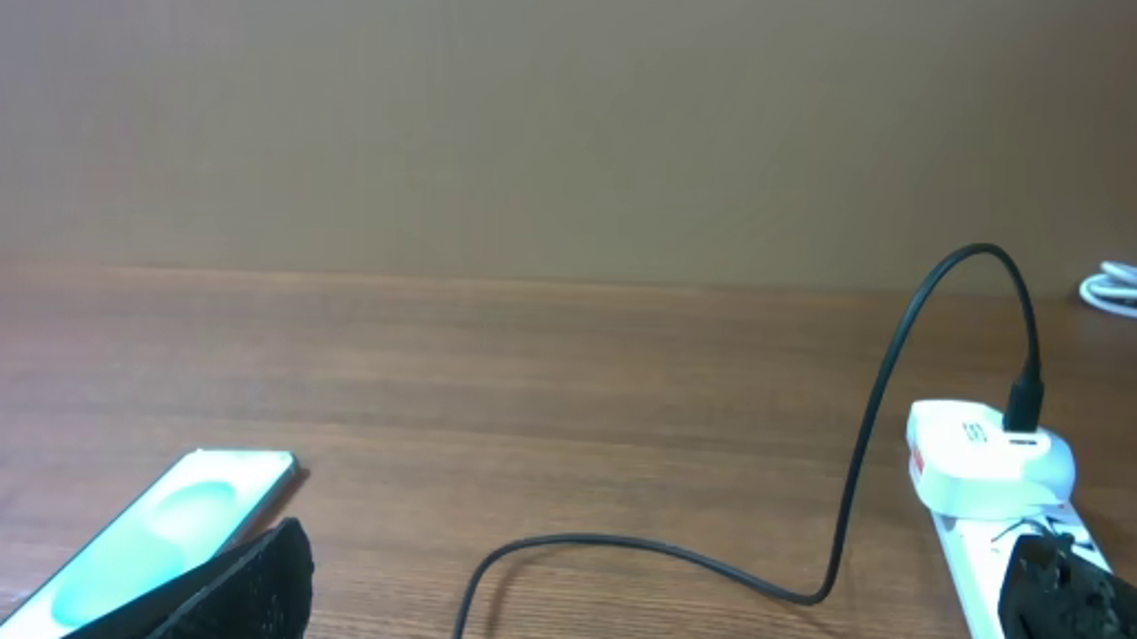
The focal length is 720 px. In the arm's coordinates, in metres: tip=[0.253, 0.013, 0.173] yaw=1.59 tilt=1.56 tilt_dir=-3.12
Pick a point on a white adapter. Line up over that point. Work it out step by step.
White adapter: pixel (987, 458)
Where the gripper would land: below the image
Offset right in the image ≈ 0.152 m
Offset up in the image ≈ 0.202 m
Image right, in the arm's axes = (cos(yaw), sin(yaw)) = (cos(1.59), sin(1.59)) = (-0.019, 1.000)
Image up, in the arm's axes = (-sin(yaw), cos(yaw)) = (-1.000, -0.019)
Move = offset right · image right + offset up · image up = 0.152 · (-0.019, 1.000) + 0.202 · (-1.000, -0.019) = (-0.205, 0.148) m
Goal = tip + move = (0.253, 0.013) + (-0.205, 0.148) = (0.048, 0.161) m
Distance to move = √((-0.205)² + 0.148²) = 0.253 m
Lined up before moving (within 0.02 m)? 0.253 ≥ 0.02, so no
